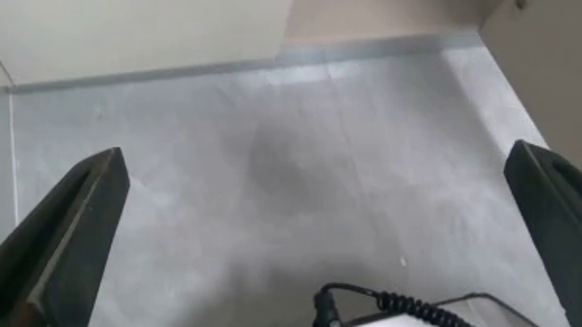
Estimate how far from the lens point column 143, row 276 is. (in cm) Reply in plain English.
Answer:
Along the camera's viewing axis, point column 143, row 276 is 74.1 cm out.
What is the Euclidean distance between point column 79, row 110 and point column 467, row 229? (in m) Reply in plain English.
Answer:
As the crow flies, point column 79, row 110 to point column 467, row 229 is 0.663 m.
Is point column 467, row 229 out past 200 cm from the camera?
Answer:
no
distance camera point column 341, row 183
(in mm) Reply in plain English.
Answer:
Point column 341, row 183 is at a depth of 833 mm.
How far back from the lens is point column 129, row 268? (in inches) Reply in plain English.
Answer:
The camera sees point column 129, row 268 at a depth of 29.1 in.
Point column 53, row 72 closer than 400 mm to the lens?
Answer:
no
